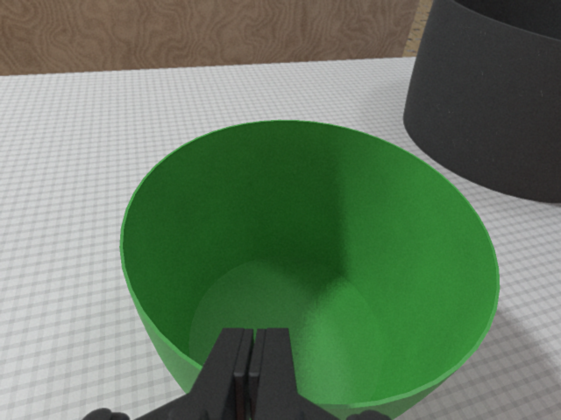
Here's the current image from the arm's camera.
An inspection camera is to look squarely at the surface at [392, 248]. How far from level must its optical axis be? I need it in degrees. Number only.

8

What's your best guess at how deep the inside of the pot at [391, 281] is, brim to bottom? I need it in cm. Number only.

10.9

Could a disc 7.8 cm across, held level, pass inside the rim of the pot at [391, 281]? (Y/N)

Y

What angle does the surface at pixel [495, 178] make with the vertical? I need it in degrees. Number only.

9

